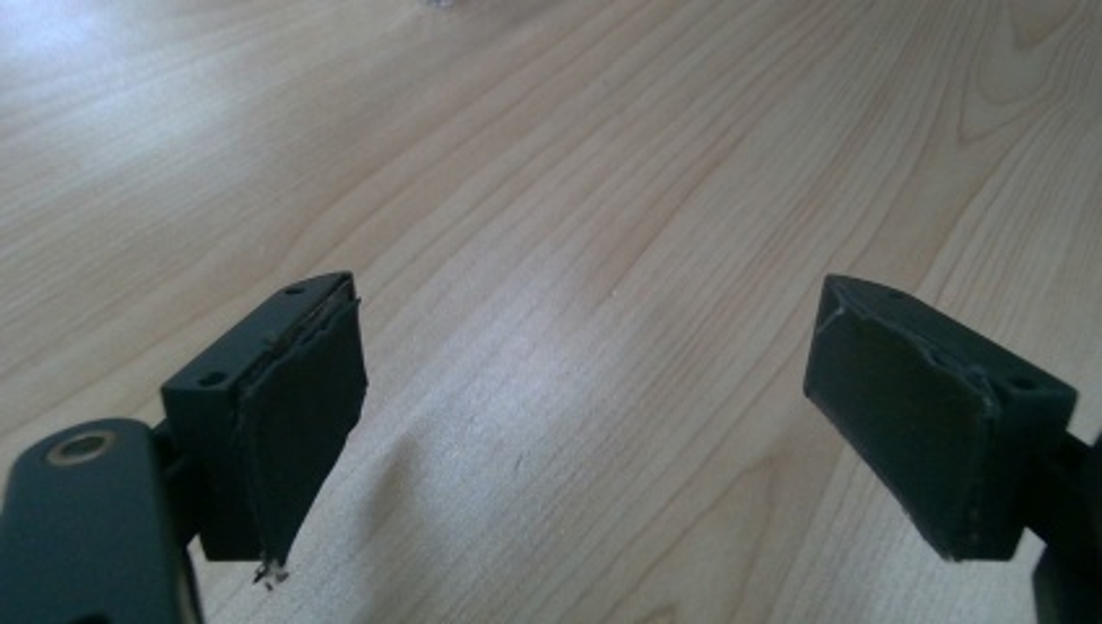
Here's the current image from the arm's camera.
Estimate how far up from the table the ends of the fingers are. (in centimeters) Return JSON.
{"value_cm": 2.9}
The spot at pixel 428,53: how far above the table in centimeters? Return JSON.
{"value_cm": 0.0}
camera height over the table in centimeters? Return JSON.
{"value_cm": 12.5}
